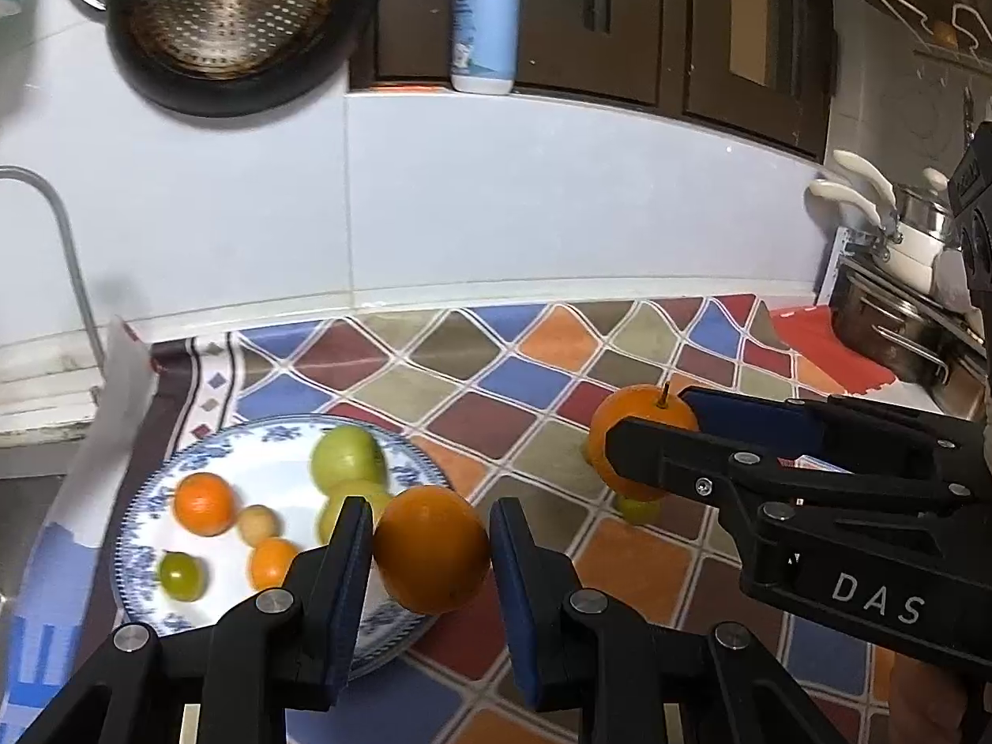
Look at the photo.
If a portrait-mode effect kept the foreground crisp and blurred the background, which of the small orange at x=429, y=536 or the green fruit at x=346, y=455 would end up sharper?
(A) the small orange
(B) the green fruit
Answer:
A
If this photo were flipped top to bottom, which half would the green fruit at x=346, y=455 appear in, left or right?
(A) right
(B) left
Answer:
B
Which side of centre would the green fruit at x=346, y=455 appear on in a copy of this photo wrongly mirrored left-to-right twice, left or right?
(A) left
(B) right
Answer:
A
